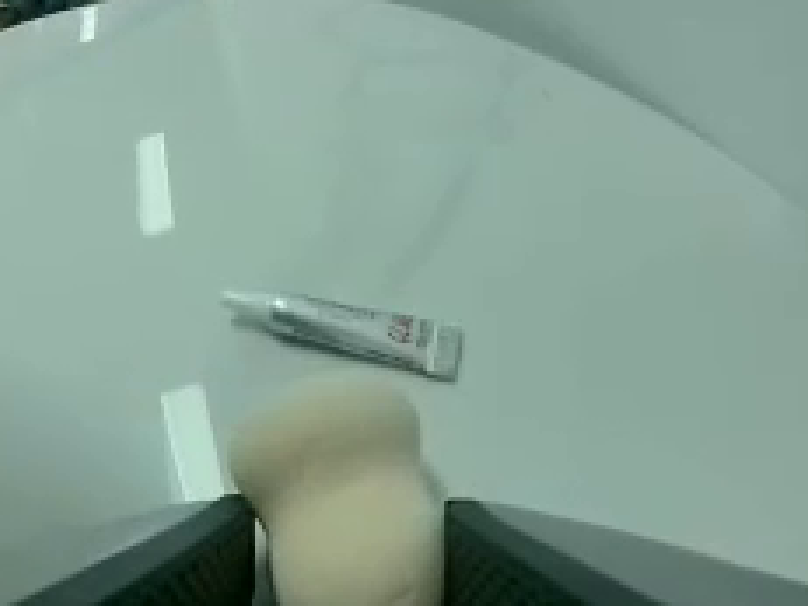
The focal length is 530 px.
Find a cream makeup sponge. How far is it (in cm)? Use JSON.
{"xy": [337, 527], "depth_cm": 9.8}
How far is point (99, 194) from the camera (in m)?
0.225
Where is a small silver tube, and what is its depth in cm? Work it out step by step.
Location: (344, 327)
Opposite edges: (224, 296), (458, 356)
Size in the image = √((458 − 224)² + (356 − 296)²) = 242 px
True size ≈ 7.3 cm
Depth = focal length × true size ÷ size in the image = 530 × 7.3 ÷ 242 = 16.0 cm
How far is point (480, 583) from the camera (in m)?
0.087
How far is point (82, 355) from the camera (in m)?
0.157
